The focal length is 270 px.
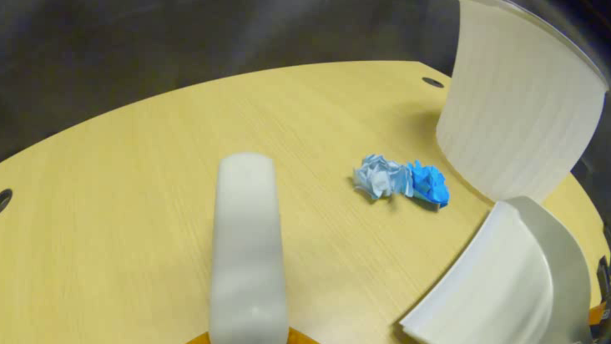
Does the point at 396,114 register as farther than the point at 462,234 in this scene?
Yes

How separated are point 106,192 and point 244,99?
0.868 ft

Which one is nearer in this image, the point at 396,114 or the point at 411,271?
the point at 411,271

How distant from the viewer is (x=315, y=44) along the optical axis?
0.543 meters

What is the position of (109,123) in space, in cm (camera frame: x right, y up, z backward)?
(-31.2, 10.5, -34.9)

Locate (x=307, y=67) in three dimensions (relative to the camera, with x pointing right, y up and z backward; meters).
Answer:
(0.016, 0.265, -0.557)

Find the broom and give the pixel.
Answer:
(245, 264)

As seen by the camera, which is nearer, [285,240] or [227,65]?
[285,240]

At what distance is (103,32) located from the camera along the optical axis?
301 mm

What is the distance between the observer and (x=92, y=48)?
30.5 centimetres

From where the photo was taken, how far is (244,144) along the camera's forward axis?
31.7cm

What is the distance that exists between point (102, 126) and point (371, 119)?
0.429 meters

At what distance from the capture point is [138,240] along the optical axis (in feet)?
0.648

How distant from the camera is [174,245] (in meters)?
0.201

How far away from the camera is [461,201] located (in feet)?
0.921

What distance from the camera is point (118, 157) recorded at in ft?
0.933

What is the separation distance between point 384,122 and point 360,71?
24.9 centimetres

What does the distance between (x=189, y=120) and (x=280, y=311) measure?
13.15 inches
